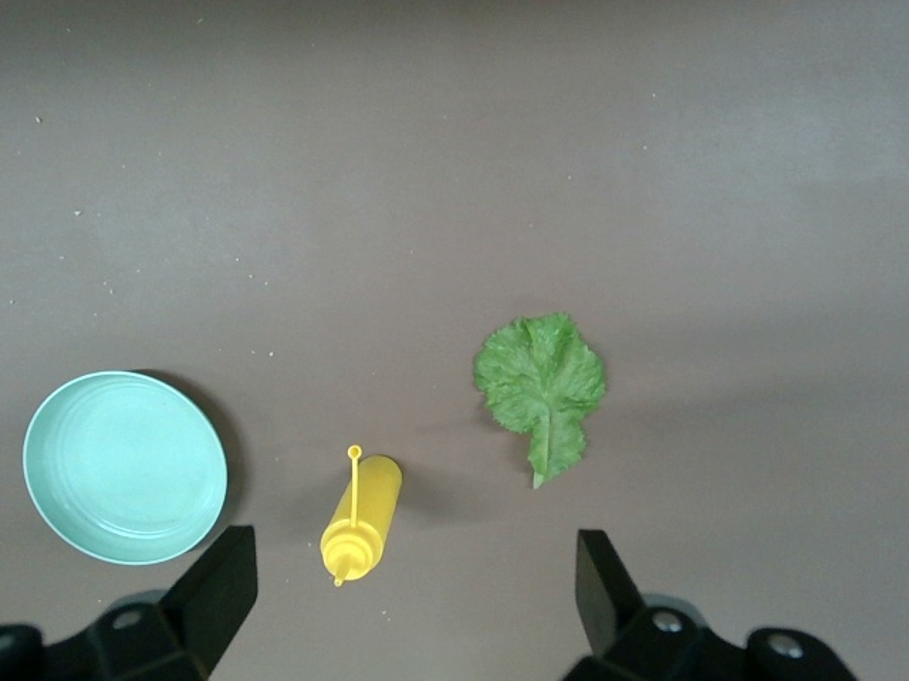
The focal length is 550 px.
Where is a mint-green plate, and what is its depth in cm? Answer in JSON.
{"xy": [124, 461], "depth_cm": 54.9}
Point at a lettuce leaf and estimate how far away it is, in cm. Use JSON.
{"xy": [541, 379], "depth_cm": 51.7}
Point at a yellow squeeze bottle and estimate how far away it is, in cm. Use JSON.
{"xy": [351, 545], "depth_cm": 40.2}
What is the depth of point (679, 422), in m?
0.537
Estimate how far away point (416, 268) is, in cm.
51.9
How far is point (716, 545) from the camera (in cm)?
55.5
